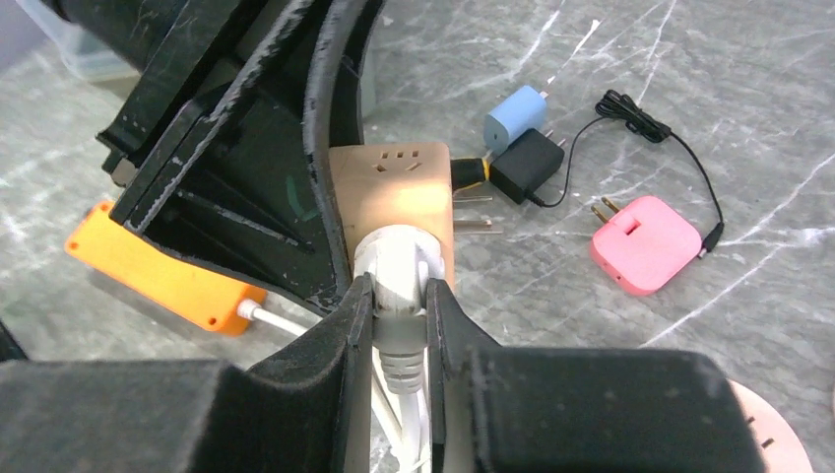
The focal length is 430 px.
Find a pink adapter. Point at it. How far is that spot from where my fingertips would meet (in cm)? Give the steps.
Where the fingertips would meet: pixel (408, 288), depth ≈ 14.9 cm
Pink adapter: pixel (648, 241), depth ≈ 30.1 cm
Ahead = object depth − fingertip depth = 30.1 − 14.9 = 15.2 cm
Right of the fingertips ≈ 16.4 cm
Down from the fingertips ≈ -1.4 cm
Total distance = √(ahead² + right² + down²) = √(15.2² + 16.4² + (-1.4)²) = 22.4 cm
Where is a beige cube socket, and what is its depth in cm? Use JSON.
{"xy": [392, 179], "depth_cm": 16.1}
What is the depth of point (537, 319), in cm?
30.3
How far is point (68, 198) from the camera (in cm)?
39.1
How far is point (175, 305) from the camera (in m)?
0.30
